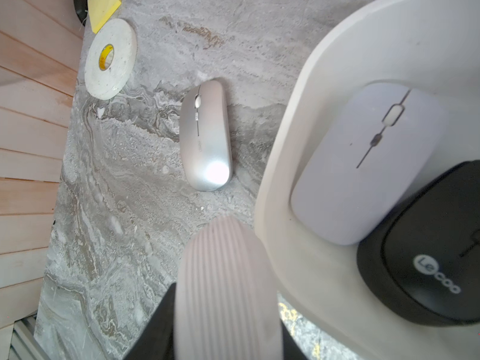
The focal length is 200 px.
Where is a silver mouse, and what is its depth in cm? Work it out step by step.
Position in the image: (203, 126)
Edge pixels: (198, 86), (209, 190)
Size in pixels = √((209 − 198)² + (190 − 86)²) = 105 px
True size ≈ 10.8 cm
Depth = focal length × true size / size in pixels = 200 × 10.8 / 105 = 20.6 cm
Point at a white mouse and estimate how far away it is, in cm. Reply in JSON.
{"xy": [375, 149], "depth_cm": 12.9}
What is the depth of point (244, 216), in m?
0.20
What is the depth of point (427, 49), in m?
0.12
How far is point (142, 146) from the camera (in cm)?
28.3
